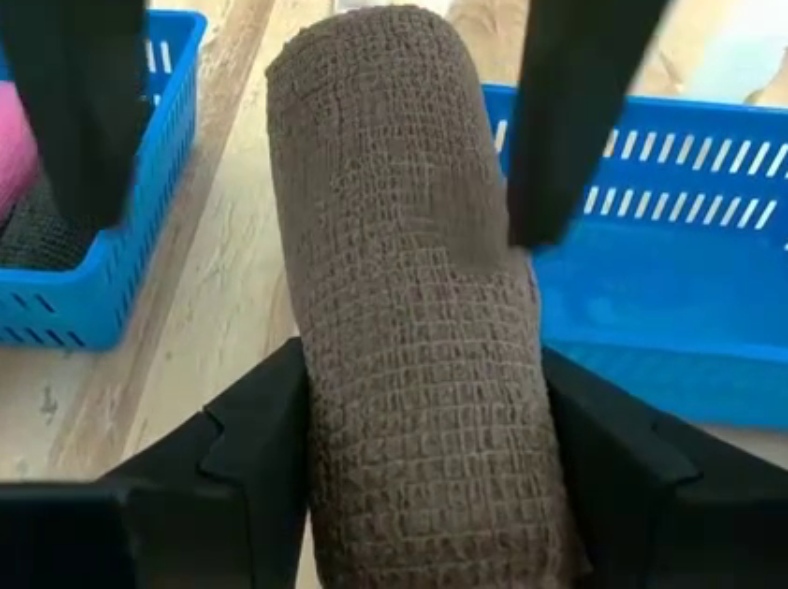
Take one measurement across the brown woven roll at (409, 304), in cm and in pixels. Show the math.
Actual span ≈ 3.6 cm
Edge pixels: (297, 317), (535, 290)
Span in pixels = sqrt((535 - 297)^2 + (317 - 290)^2) = 240 px
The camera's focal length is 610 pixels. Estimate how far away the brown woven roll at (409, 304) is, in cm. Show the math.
Distance = focal length * actual span / span in pixels = 610 * 3.6 / 240 = 9.2 cm
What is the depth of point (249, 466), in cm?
6.2
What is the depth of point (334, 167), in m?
0.09
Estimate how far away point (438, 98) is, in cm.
9.7
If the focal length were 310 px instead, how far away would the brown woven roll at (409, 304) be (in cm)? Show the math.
Distance = focal length * actual span / span in pixels = 310 * 3.6 / 240 = 4.7 cm
